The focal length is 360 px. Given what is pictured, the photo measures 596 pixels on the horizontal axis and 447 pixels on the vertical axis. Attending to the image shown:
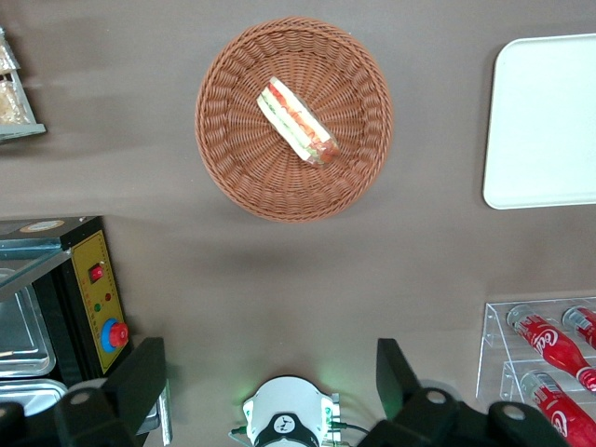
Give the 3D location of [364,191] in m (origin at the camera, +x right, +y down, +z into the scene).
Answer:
(0.099, -0.058, 0.563)

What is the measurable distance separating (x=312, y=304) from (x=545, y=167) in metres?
0.47

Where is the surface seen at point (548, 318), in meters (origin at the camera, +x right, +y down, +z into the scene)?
(0.474, 0.172, 0.688)

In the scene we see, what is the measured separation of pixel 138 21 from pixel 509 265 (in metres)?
0.75

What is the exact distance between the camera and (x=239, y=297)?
2.246 feet

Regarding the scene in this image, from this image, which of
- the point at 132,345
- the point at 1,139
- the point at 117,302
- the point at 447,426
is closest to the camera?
the point at 447,426

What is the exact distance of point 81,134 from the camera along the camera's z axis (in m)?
0.59

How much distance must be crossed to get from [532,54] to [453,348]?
53.8 centimetres

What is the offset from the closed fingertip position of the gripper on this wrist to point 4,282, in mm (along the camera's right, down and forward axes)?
(-329, 10, 250)

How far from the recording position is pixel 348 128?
0.58m

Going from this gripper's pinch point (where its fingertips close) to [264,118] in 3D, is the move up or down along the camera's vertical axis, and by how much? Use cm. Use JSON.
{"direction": "up", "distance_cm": 22.5}

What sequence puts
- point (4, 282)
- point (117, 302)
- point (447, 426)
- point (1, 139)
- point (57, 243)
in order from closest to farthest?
point (447, 426) → point (4, 282) → point (57, 243) → point (1, 139) → point (117, 302)

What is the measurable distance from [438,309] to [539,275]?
7.69 inches

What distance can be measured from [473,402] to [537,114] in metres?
0.58

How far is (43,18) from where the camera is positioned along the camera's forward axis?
53.8cm

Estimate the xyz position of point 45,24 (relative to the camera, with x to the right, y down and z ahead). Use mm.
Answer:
(-383, -305, 540)

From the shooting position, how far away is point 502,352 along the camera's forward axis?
2.356 ft

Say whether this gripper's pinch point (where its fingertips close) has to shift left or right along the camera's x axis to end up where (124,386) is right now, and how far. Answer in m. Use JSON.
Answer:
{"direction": "left", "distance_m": 0.044}

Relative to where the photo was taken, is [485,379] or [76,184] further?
[485,379]

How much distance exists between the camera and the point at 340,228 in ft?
2.10

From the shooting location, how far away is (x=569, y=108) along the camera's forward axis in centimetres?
57.6

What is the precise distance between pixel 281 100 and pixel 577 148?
19.53 inches

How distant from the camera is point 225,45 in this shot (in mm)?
497

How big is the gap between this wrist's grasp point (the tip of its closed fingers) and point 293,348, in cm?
58.7

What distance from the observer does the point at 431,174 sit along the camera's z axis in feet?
2.00

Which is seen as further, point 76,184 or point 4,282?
point 76,184
